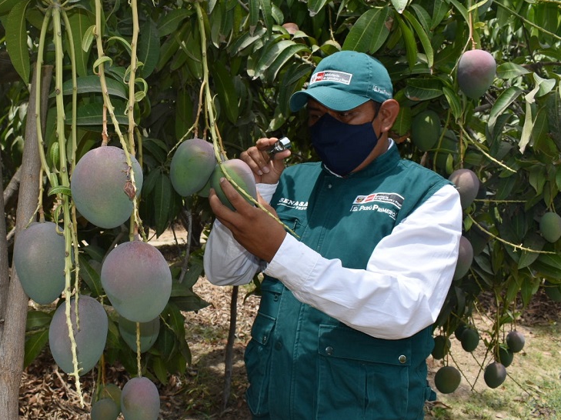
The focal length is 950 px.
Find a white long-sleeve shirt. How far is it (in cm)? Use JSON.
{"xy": [369, 290], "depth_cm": 193.5}
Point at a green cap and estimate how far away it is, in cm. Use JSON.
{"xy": [345, 82], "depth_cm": 209.8}
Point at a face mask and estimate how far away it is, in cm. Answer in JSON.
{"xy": [342, 143], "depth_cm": 216.1}
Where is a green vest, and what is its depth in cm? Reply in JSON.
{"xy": [323, 348], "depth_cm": 209.0}
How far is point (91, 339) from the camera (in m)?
1.556
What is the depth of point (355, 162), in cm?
218.6
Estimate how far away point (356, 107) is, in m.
2.109
